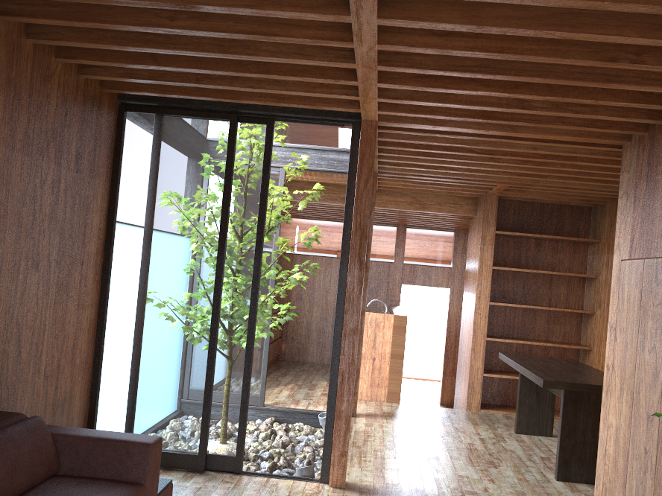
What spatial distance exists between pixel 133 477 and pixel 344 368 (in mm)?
1489

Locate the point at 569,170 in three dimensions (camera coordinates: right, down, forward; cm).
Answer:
(188, -61, 514)

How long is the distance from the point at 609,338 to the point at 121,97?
11.3 feet

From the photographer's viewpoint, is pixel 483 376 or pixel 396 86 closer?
pixel 396 86

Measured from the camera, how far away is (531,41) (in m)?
2.73

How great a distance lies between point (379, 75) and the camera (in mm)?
3335

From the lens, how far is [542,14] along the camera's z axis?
2.46 m

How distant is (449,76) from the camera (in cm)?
331

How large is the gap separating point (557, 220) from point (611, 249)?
874 mm

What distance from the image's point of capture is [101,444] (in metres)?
3.05

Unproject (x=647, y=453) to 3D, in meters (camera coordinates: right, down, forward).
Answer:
(1.64, 1.07, 3.36)

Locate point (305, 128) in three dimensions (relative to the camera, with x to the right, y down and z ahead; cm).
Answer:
(-24, -114, 632)

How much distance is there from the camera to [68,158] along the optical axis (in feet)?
12.1

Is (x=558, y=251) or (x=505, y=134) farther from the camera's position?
(x=558, y=251)

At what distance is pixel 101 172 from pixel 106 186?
12 cm

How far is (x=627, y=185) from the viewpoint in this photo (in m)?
4.01

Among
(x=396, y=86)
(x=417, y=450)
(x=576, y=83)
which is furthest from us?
(x=417, y=450)

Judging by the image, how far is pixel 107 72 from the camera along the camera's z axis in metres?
3.73

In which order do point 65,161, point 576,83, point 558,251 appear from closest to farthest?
point 576,83, point 65,161, point 558,251

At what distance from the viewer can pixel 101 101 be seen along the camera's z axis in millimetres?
4034

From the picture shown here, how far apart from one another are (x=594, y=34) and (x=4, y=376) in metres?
3.02

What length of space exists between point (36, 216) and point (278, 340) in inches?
235

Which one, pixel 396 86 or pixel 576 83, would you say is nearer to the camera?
pixel 576 83
